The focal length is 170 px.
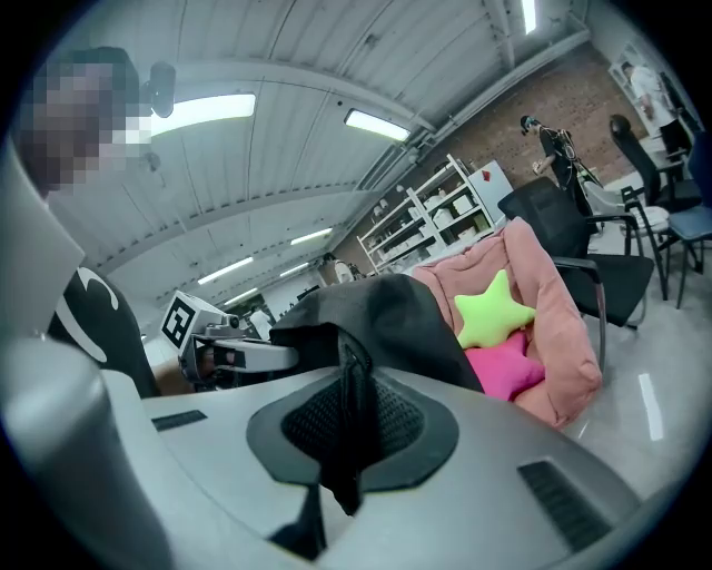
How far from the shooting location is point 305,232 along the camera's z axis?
14.910 feet

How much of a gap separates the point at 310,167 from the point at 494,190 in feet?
10.135

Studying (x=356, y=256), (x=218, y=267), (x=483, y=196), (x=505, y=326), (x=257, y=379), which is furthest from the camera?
(x=356, y=256)

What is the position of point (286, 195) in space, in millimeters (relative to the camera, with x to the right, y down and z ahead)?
(-1289, -1600, 2716)

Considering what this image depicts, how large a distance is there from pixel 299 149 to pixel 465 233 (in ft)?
10.457

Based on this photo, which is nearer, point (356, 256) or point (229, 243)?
point (229, 243)

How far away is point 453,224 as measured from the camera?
10.238 feet

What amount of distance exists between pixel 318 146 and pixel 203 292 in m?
4.699

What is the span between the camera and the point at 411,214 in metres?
3.432

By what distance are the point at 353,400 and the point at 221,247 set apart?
4.105m

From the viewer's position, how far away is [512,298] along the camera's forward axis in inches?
23.19

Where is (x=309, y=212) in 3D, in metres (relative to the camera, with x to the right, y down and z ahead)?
(-1.147, -1.721, 3.789)

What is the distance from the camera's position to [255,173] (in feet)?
6.313

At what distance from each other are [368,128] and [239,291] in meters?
5.196

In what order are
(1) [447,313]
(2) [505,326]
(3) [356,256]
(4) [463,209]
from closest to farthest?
(2) [505,326] → (1) [447,313] → (4) [463,209] → (3) [356,256]

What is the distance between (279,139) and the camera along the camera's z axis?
163.9 centimetres

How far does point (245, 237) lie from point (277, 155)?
2.029 m

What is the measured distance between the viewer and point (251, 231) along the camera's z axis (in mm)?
3127

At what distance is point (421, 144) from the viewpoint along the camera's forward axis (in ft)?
8.891

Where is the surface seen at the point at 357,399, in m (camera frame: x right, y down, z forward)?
(0.000, 0.074, 0.095)

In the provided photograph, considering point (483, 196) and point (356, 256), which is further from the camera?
point (356, 256)

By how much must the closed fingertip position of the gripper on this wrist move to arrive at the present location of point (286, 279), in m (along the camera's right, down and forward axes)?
(-2.291, -0.164, 5.088)

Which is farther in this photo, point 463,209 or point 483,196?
point 463,209

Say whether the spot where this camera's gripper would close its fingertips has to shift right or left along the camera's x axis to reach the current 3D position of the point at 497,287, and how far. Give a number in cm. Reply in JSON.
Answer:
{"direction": "right", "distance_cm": 60.8}

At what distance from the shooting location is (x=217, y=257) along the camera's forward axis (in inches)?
123.16

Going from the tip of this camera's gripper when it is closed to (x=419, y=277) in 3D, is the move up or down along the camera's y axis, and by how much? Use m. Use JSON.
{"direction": "up", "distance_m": 0.086}

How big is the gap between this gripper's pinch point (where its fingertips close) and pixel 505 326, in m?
0.761
